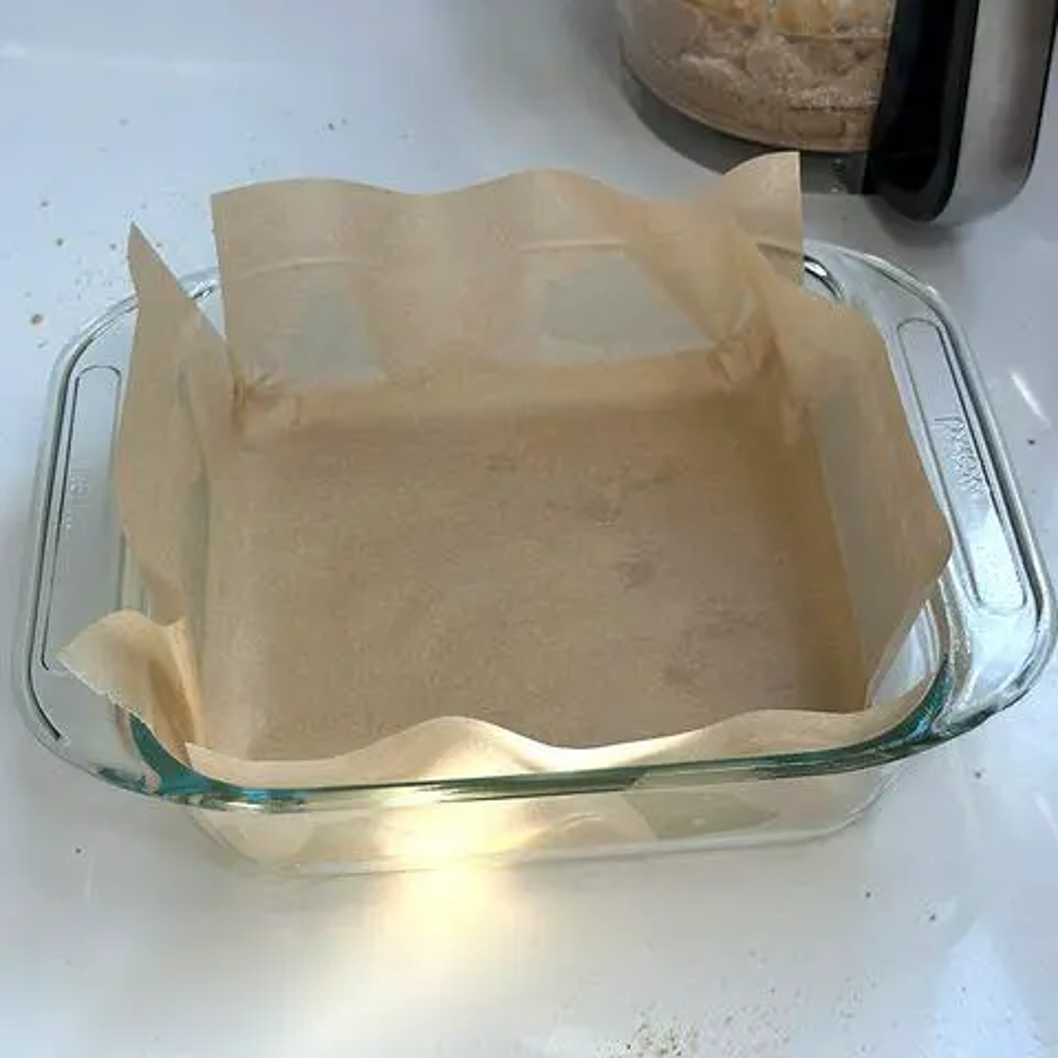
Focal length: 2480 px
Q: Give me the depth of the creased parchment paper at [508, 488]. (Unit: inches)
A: approx. 25.7 in
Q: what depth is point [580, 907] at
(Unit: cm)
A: approx. 57.1 cm
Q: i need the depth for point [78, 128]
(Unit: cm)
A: approx. 78.9 cm
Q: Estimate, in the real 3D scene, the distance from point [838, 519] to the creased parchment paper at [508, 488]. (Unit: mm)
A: approx. 88 mm
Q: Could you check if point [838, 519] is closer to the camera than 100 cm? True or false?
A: true
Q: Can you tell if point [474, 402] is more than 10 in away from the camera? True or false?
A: true
